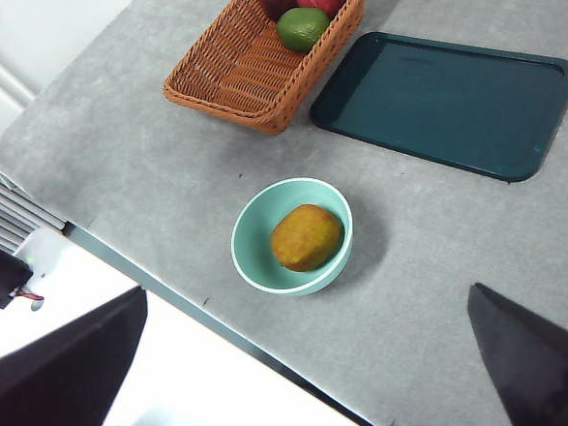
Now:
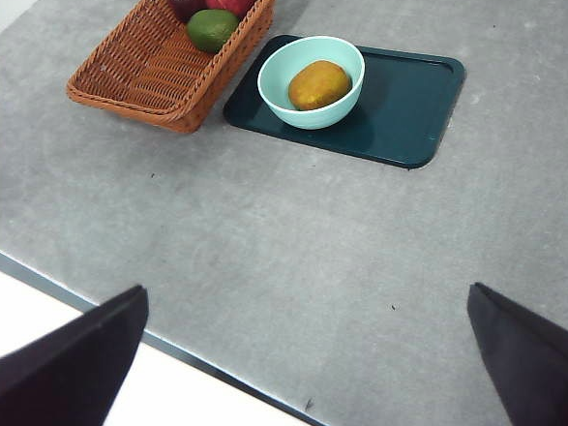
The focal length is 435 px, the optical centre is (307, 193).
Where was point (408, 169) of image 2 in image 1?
[509, 183]
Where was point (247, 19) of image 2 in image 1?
[338, 18]
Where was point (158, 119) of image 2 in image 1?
[248, 122]
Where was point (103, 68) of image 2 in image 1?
[196, 67]
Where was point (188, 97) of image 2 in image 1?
[277, 100]
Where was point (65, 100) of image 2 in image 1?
[161, 97]
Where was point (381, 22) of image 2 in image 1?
[482, 17]
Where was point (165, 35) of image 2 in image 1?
[255, 33]
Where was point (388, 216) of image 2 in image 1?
[484, 233]
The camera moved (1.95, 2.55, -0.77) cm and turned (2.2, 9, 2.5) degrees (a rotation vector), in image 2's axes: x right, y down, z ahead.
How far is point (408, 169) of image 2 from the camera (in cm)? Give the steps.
In image 1: (509, 183)
Lens distortion: small
Without the rotation = (509, 183) rotated by (-2.2, -9, -2.5) degrees = (431, 193)
Shift in y = 193 - 169 = 24 px
Pixels from centre = 193 - 193 = 0 px
Depth = (focal length * move down - pixels from centre * move ahead) / shift = (435 * 2.55 - 0 * (-0.77)) / 24 = (1109.25 - 0) / 24 = 1109.25 / 24 = 46.2 cm
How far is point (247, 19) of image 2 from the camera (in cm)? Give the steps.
In image 1: (338, 18)
Lens distortion: small
Without the rotation = (338, 18) rotated by (-2.2, -9, -2.5) degrees = (262, 37)
Shift in y = 37 - 19 = 18 px
Pixels from centre = 37 - 193 = -156 px
Depth = (focal length * move down - pixels from centre * move ahead) / shift = (435 * 2.55 - (-156) * (-0.77)) / 18 = (1109.25 - 120.12) / 18 = 989.13 / 18 = 55.0 cm
